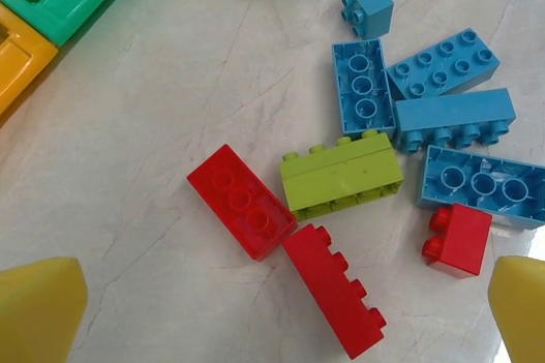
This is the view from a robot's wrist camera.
<question>If we cropped this photo down to only its left half, would the blue brick at pixel <366, 2> still be in it?</question>
<answer>No.</answer>
<question>Is it accurate to tell a viewer of this photo that the blue lego at pixel <364, 95> sits on the right side of the red lego at pixel <255, 217>?</question>
<answer>Yes.</answer>
<question>A curtain is lowered over the photo from its top edge. Which of the red lego at pixel <255, 217> or the blue lego at pixel <364, 95> gets covered first?</question>
<answer>The blue lego.</answer>
<question>If a crop box centered on the blue lego at pixel <364, 95> were slid until it was centered on the red lego at pixel <255, 217>, would it slide left or right?</question>
<answer>Left.</answer>
<question>Taking image rows numbered from the top, is the row of the blue brick at pixel <366, 2> minus the row of the red lego at pixel <255, 217> positive or negative?</question>
<answer>Negative.</answer>
